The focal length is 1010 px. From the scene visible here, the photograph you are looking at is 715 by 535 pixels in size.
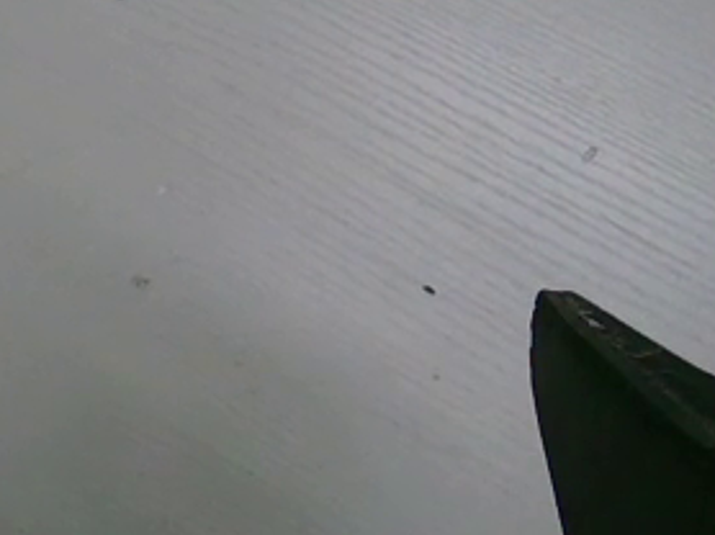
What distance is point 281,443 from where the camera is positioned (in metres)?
0.301

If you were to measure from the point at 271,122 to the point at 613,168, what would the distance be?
10.6 centimetres

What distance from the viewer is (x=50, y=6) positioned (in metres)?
0.304

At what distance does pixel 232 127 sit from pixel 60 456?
111 mm

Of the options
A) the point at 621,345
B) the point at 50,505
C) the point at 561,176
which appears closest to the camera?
the point at 621,345

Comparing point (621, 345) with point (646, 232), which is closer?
point (621, 345)

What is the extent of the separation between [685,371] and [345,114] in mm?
212

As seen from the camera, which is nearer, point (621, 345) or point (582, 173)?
point (621, 345)

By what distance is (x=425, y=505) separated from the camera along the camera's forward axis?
0.303 metres

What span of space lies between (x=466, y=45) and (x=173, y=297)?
119 millimetres

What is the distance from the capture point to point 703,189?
1.041 ft

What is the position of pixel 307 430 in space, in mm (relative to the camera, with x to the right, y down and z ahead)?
(-15, 48, 302)

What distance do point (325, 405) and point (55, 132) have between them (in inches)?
4.58

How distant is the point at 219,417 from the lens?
300 mm

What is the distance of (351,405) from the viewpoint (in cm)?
30.3

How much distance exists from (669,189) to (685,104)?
0.090 feet

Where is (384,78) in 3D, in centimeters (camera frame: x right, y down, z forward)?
(0.8, -5.9, 31.2)

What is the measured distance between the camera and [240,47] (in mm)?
309

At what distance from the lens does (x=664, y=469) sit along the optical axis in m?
0.100

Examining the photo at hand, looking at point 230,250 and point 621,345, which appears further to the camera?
point 230,250

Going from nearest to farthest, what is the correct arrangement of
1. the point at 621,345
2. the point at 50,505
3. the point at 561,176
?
1. the point at 621,345
2. the point at 50,505
3. the point at 561,176

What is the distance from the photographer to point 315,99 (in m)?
0.309

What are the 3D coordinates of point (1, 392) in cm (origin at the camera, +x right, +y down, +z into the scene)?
(-10.6, 3.7, 29.5)
